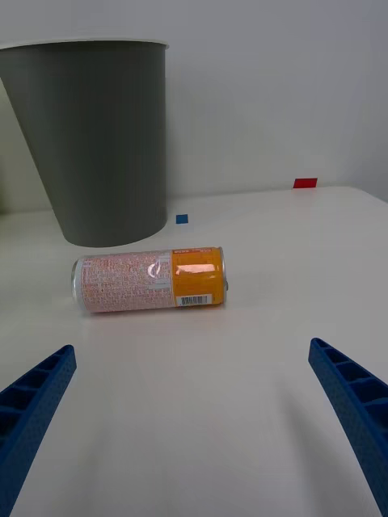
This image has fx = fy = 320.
Give me a length estimate for the slim can located at 151,279. (Unit: m) -> 0.131 m.
Where along the depth axis is the gray bin located at 93,137, counting from the camera, in m? -> 0.347 m.
How far is the gray bin located at 93,137 away from the slim can located at 151,279, in m? -> 0.185 m.
What's the camera's distance to the slim can located at 151,279, in m? -> 0.271 m.
Does a 0.075 m opening suffice to grasp the slim can located at 151,279 across its width? -> Yep.
